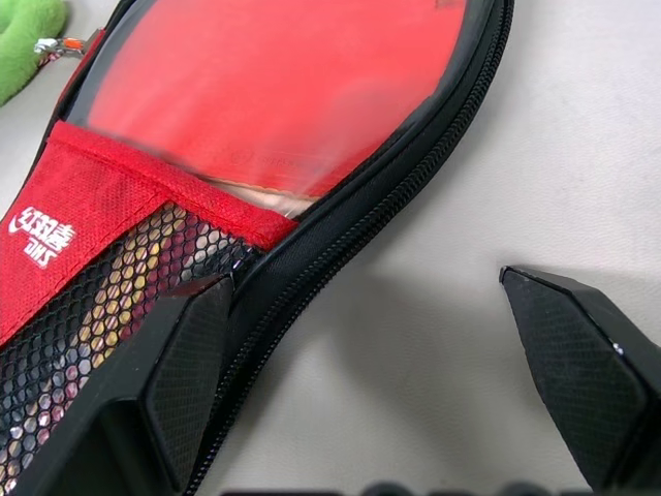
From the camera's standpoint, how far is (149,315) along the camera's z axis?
7.3 cm

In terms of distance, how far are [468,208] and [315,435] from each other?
0.247 ft

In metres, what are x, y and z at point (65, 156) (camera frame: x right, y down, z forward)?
(-0.099, -0.035, 0.154)

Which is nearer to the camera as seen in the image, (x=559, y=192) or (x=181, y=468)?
(x=181, y=468)

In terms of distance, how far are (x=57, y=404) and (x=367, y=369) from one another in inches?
3.43

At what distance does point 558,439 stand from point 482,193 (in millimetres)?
64

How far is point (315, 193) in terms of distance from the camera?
11.0cm

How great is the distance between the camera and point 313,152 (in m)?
0.116

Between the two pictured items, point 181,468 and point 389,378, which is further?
point 389,378

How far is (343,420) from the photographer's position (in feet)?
0.352

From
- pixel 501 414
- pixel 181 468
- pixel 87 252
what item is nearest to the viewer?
pixel 181 468

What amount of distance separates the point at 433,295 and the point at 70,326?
109mm

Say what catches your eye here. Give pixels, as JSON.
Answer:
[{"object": "mesh panel", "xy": [93, 311]}]

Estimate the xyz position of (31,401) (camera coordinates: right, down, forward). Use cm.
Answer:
(-8.6, 4.5, 11.8)

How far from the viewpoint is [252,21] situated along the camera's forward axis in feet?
0.504

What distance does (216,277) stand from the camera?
91 millimetres

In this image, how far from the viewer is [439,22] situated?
12.1 centimetres

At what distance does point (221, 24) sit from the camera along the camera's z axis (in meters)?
0.161
